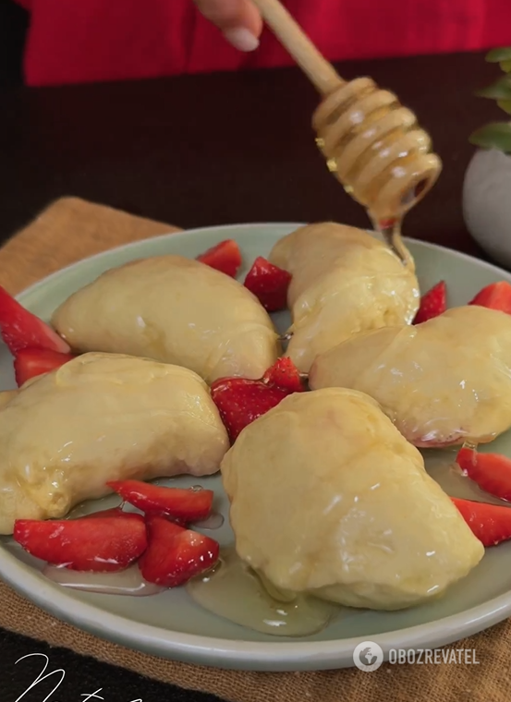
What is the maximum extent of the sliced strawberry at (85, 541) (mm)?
38 millimeters
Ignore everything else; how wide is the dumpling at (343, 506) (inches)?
2.1 inches
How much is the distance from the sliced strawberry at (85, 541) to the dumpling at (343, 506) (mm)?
75 millimeters
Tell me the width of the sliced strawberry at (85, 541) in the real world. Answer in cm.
1.5 centimeters
